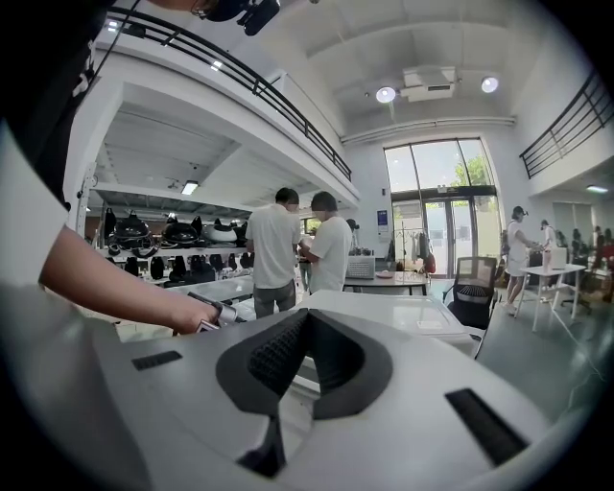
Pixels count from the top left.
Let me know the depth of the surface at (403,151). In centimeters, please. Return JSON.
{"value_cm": 381.1}
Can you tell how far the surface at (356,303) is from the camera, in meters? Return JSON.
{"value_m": 0.397}
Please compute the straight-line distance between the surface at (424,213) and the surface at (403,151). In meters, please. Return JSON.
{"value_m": 2.132}
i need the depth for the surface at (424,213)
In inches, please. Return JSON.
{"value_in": 140.0}
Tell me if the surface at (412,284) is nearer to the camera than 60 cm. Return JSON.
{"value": false}
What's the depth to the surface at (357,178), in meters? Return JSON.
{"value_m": 4.564}
